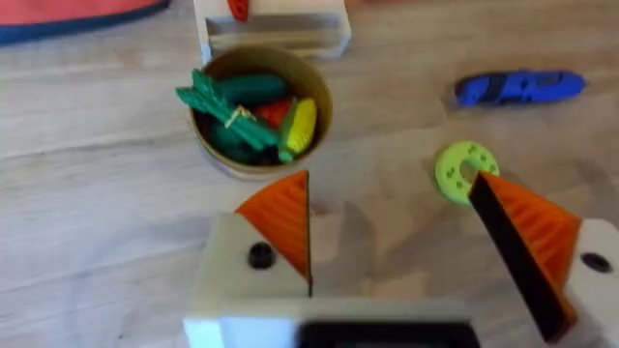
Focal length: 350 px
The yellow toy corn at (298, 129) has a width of 32 mm.
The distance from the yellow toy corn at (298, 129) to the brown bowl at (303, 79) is 68 mm.
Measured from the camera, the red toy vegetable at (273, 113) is 377 mm away.
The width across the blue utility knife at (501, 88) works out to 45 mm.
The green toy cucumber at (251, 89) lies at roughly 380 mm from the camera.
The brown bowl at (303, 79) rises 100 mm from the tabletop.
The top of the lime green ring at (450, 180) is 21 mm above the tabletop.
